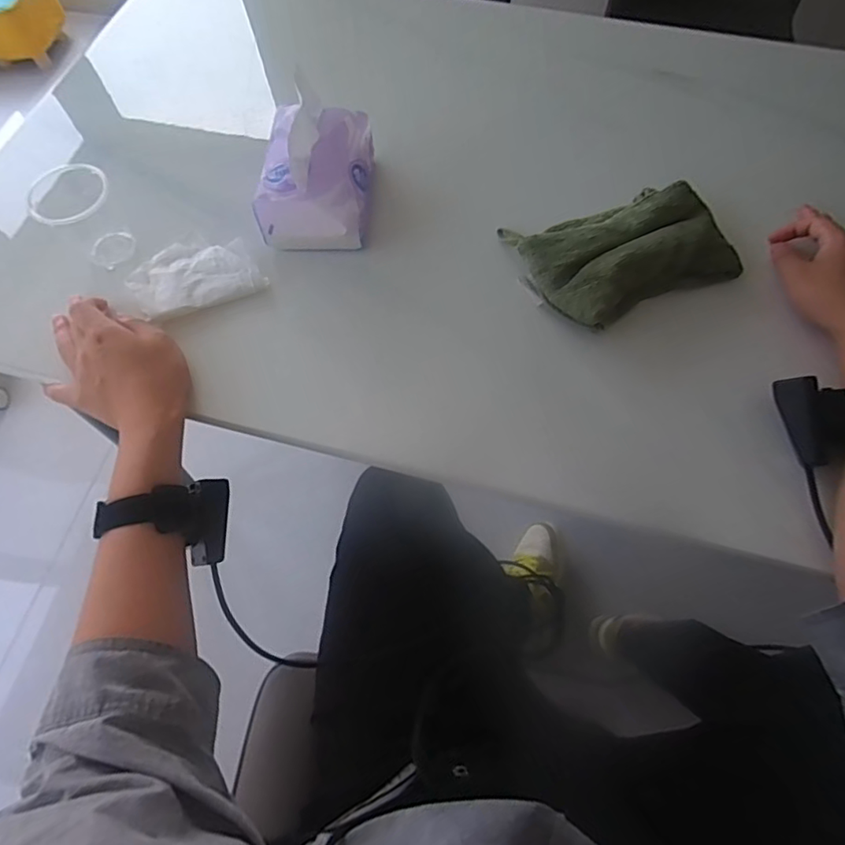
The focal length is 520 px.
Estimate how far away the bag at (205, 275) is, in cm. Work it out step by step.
Edge pixels: (127, 292), (254, 261)
Real size ≈ 12.8 cm
Size in pixels = √((254 − 127)² + (292 − 261)²) = 131 px
Distance = focal length × real size / size in pixels = 520 × 12.8 / 131 = 50.8 cm
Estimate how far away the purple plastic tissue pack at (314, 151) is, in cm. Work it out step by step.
Edge pixels: (300, 72), (279, 249)
Real size ≈ 17.5 cm
Size in pixels = √((300 − 279)² + (249 − 72)²) = 178 px
Distance = focal length × real size / size in pixels = 520 × 17.5 / 178 = 51.1 cm
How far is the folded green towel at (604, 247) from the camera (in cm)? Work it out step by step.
Edge pixels: (528, 287), (722, 233)
Real size ≈ 19.4 cm
Size in pixels = √((722 − 528)² + (287 − 233)²) = 201 px
Distance = focal length × real size / size in pixels = 520 × 19.4 / 201 = 50.2 cm
